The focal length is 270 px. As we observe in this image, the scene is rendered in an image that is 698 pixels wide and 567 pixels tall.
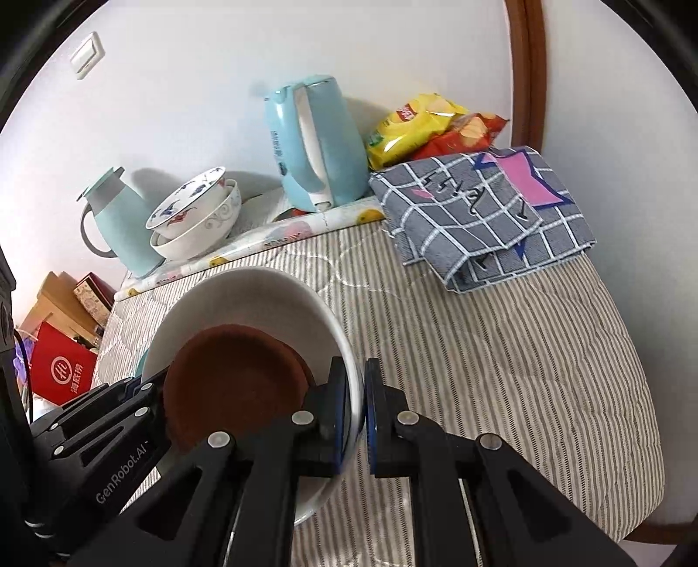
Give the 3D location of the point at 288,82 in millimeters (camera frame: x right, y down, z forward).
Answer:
(-115, -371, 344)

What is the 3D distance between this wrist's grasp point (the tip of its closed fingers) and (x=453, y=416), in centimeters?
14.1

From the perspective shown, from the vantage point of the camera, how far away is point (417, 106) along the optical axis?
1.145 ft

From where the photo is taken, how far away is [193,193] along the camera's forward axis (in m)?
0.448

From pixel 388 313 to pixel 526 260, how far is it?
183mm

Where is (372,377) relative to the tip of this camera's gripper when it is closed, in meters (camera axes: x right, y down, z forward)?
(0.006, -0.007, -0.032)

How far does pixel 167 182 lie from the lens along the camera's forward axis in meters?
0.437

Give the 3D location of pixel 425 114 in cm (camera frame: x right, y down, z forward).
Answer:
(11.0, -28.3, 33.6)

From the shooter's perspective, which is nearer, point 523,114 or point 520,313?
point 520,313

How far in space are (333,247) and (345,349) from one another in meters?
0.284

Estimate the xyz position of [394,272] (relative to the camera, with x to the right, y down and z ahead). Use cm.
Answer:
(4.7, -2.9, 31.7)

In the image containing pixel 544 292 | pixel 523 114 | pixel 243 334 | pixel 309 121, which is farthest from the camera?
pixel 523 114

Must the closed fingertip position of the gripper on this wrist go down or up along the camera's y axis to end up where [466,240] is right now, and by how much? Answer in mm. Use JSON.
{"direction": "up", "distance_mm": 92}

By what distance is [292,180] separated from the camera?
14.29 inches

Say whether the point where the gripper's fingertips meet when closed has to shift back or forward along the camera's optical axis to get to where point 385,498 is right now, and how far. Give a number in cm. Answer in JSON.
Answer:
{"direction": "forward", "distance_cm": 5.4}

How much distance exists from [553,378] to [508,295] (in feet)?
0.350

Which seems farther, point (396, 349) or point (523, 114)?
point (523, 114)

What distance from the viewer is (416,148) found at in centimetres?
37.0

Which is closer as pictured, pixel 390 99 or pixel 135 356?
pixel 135 356

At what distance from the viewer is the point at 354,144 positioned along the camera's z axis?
0.347 metres

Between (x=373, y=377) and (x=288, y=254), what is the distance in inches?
12.17

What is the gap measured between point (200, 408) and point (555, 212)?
1.323 feet

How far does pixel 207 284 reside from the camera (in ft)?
0.410

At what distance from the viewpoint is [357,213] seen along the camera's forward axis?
0.356 metres

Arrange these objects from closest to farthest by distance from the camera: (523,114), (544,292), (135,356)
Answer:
(544,292)
(135,356)
(523,114)

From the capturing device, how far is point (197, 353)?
4.22 inches
